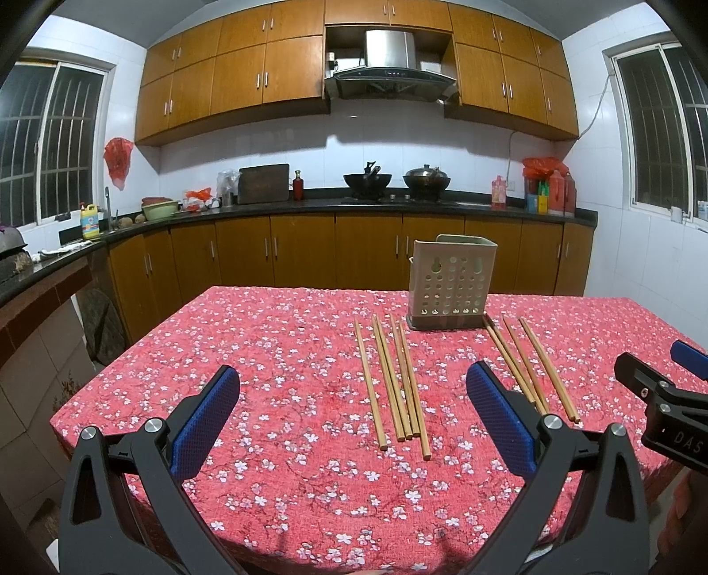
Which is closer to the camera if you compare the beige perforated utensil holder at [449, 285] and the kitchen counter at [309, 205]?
beige perforated utensil holder

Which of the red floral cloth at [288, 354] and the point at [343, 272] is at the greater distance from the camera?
point at [343, 272]

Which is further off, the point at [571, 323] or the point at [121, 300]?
point at [121, 300]

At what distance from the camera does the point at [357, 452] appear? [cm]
21.0

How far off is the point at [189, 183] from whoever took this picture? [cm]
194.4

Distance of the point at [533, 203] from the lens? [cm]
175.4

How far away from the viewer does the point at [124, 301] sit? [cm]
109.8

